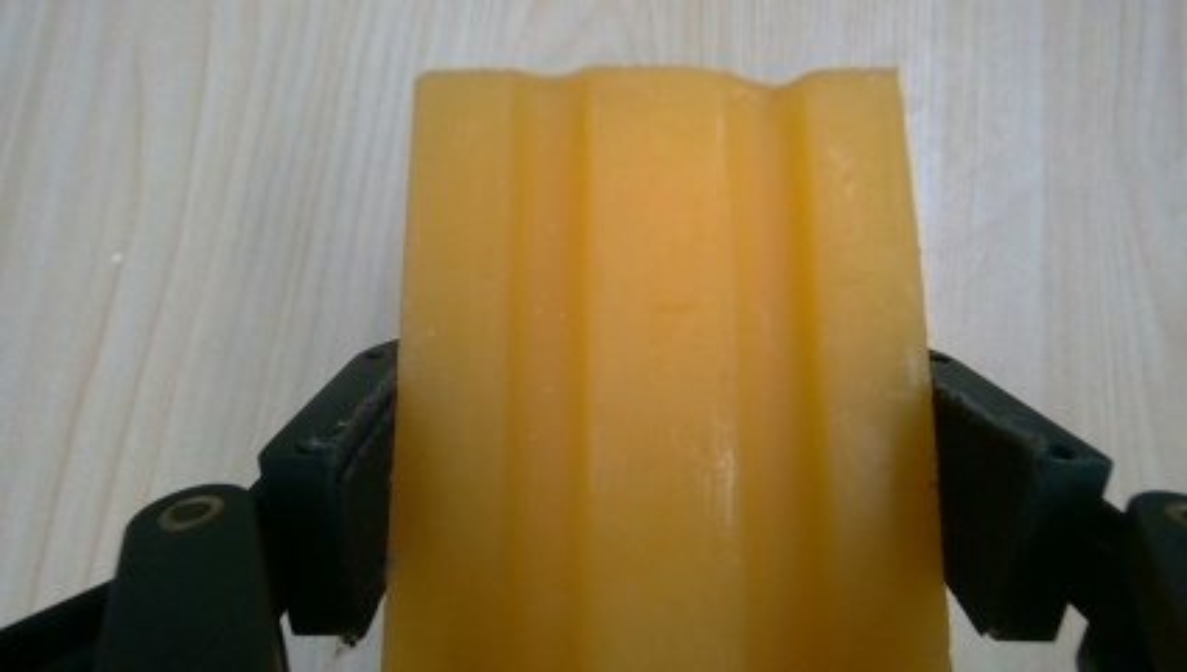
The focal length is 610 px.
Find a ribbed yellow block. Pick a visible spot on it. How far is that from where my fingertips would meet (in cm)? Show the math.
Where the fingertips would meet: at (645, 376), depth ≈ 11.4 cm
Ribbed yellow block: at (659, 348), depth ≈ 7.4 cm
Ahead = object depth - fingertip depth = 7.4 - 11.4 = -4.0 cm
Right of the fingertips ≈ -0.2 cm
Down from the fingertips ≈ -0.6 cm
Distance = sqrt(ahead^2 + right^2 + down^2) = sqrt((-4.0)^2 + (-0.2)^2 + (-0.6)^2) = 4.0 cm
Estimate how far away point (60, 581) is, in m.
0.16
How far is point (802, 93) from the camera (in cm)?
8.0
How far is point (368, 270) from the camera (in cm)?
17.3
